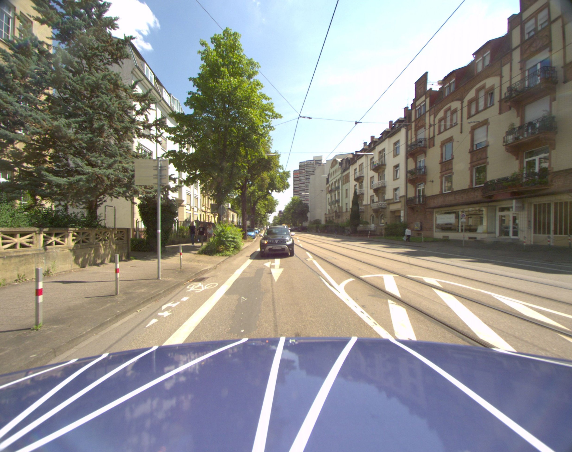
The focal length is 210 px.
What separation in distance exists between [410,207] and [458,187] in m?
6.50

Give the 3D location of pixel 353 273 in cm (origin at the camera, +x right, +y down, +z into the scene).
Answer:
(230, 164, 727)

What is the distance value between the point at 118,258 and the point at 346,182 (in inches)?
2004

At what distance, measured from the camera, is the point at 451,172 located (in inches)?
901

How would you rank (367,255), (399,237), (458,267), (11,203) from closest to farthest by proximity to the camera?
(11,203) → (458,267) → (367,255) → (399,237)

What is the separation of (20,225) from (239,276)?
603 cm

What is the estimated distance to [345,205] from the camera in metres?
53.0

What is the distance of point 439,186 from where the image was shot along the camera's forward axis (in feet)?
80.4

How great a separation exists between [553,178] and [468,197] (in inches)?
241

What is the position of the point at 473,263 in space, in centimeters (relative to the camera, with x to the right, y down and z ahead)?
(854, 173, 975)

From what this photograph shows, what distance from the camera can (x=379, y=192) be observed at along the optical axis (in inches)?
1441

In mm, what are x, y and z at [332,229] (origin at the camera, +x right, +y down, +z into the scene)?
(10746, 867, 49069)

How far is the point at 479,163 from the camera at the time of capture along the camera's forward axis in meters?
19.9

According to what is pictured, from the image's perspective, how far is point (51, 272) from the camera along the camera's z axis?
6096 mm

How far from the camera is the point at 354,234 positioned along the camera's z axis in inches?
1316

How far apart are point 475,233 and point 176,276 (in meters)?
25.1

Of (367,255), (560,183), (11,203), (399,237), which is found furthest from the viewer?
(399,237)

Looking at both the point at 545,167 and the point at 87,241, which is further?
the point at 545,167

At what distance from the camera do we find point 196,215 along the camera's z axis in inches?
1469

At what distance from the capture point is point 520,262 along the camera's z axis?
35.1 ft

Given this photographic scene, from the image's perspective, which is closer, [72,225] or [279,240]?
[72,225]

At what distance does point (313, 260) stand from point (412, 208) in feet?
79.2

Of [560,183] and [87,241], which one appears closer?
[87,241]
